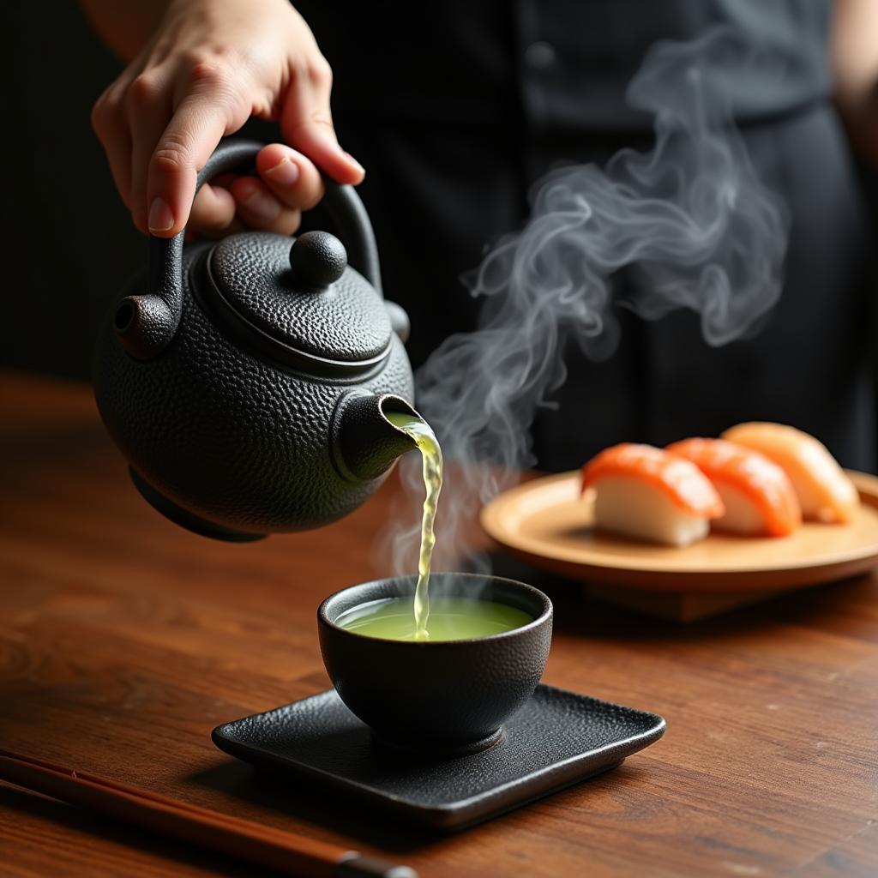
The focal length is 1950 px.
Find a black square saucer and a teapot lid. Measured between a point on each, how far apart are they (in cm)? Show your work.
Black square saucer: pixel (458, 780), depth ≈ 63.9 cm
Teapot lid: pixel (298, 300), depth ≈ 68.1 cm
Difference across the image ≈ 17.0 cm
Depth difference = 68.1 − 63.9 = 4.2 cm
Straight-line distance = √(difference across the image² + depth difference²) = √(17.0² + 4.2²) = 17.5 cm
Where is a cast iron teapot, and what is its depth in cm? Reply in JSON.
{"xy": [256, 372], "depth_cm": 66.7}
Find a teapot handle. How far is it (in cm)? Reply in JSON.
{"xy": [171, 251], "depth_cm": 68.3}
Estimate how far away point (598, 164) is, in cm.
115.1
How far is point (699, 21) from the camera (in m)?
1.154
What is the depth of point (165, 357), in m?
0.671
